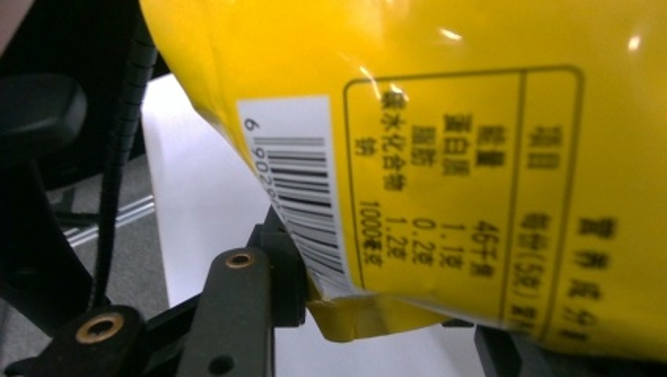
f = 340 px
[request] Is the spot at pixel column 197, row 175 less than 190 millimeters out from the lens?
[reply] no
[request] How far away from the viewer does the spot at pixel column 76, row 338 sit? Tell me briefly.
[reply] About 61 millimeters.
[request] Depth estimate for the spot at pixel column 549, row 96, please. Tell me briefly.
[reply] 41 millimeters from the camera.
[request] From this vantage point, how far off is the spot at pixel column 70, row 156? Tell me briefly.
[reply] Roughly 1134 millimeters from the viewpoint.
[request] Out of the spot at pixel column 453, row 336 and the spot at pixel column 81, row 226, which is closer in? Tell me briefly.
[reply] Pretty sure it's the spot at pixel column 453, row 336.
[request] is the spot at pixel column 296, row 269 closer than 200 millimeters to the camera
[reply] yes
